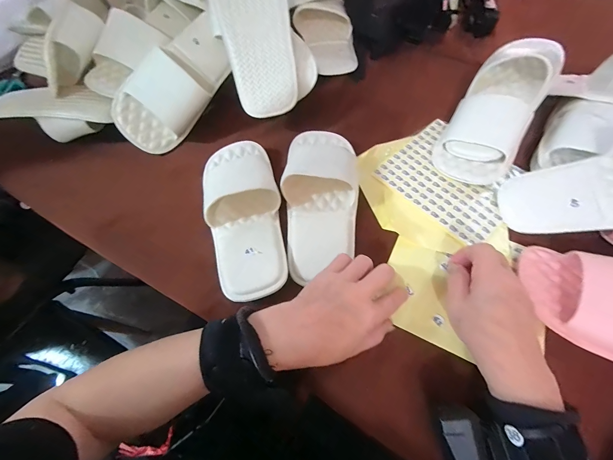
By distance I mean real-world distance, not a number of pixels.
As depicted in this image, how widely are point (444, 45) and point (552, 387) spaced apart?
57.0 cm

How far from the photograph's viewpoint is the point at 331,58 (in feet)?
1.631

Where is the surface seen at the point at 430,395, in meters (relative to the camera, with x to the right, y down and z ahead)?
(0.121, 0.161, 0.266)

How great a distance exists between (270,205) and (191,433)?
34.7cm

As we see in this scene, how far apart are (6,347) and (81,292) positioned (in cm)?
45.9

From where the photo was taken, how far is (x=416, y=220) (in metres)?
0.350

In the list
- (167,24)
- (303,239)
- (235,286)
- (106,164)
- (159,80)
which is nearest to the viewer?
(235,286)

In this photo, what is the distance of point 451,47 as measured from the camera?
20.54 inches

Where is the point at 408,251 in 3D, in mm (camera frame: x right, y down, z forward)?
(124, 26, 332)

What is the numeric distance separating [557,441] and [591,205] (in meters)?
0.256

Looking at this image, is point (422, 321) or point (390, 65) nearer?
point (422, 321)

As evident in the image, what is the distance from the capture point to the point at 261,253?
31.9 centimetres

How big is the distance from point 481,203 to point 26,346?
1106mm

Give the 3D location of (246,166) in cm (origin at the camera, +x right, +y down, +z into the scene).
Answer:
(-8.3, -8.7, 37.5)

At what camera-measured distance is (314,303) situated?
0.830ft

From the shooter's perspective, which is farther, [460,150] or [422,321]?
[460,150]

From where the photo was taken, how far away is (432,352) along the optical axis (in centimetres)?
27.8

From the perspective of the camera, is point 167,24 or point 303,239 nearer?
point 303,239

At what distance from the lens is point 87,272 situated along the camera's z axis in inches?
46.62

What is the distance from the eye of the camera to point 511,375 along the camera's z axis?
216mm

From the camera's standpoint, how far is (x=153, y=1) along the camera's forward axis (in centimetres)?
45.5

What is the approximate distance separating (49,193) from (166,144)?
0.303 m

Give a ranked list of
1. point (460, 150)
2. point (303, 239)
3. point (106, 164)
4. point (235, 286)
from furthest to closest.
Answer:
point (106, 164) > point (460, 150) > point (303, 239) > point (235, 286)
